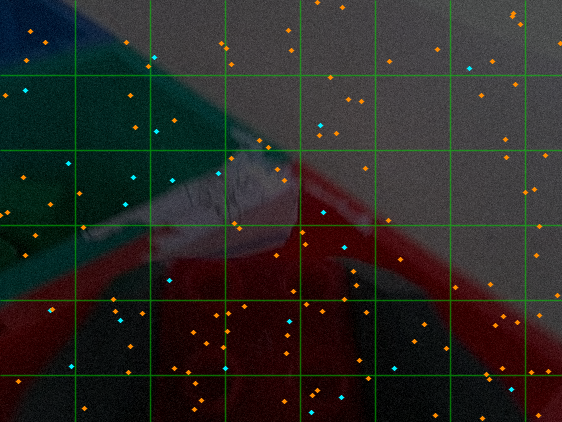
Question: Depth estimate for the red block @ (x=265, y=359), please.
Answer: About 7.8 centimeters.

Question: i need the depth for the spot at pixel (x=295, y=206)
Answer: That's 18.5 centimeters.

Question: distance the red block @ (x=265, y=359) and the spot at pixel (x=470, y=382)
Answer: Straight line: 3.0 centimeters.

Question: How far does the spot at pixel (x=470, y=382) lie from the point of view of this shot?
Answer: I'd say 6.3 centimeters.

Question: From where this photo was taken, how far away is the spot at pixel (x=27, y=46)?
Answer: It's about 30.6 centimeters away.

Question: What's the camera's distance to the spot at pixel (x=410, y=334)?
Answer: Approximately 6.9 centimeters.

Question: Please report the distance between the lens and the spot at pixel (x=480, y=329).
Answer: 15.0 centimeters.

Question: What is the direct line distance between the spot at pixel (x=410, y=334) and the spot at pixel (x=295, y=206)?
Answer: Around 11.9 centimeters.

